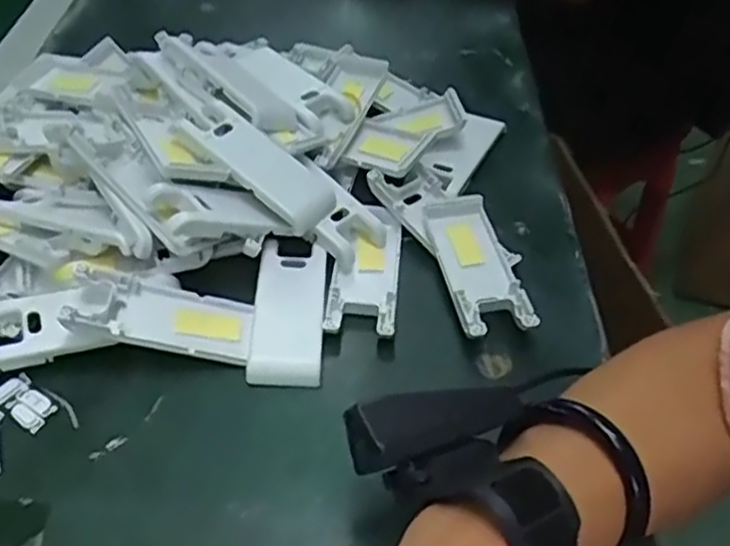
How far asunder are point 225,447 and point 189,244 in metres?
0.11

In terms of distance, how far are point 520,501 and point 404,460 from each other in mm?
46

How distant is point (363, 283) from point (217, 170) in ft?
0.35

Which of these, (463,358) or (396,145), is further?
(396,145)

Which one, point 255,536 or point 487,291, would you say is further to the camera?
point 487,291

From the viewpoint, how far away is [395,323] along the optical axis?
1.292 feet

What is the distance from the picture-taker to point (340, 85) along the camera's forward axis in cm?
50.4

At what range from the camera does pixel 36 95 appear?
490mm

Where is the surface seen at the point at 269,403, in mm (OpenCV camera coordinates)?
(-49, 67, 363)

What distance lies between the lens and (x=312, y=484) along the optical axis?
33.6cm

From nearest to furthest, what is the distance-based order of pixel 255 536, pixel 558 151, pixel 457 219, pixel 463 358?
1. pixel 255 536
2. pixel 463 358
3. pixel 457 219
4. pixel 558 151

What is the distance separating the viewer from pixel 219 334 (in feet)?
1.26

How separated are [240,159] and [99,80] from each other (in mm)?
149

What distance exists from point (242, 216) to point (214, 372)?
9.8 cm

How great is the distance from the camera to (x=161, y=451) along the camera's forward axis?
34.6cm

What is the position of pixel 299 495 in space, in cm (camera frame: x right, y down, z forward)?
(-3.1, 10.4, 33.2)

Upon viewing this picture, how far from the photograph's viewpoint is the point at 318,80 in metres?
0.49

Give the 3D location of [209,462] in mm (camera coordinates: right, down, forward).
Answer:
(-75, 91, 341)

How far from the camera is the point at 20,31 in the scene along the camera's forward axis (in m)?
0.61

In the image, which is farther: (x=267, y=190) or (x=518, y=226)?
(x=518, y=226)

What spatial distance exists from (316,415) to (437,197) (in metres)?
0.17

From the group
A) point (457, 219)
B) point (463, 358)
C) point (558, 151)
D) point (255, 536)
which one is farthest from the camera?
point (558, 151)

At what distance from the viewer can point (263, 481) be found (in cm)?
33.6
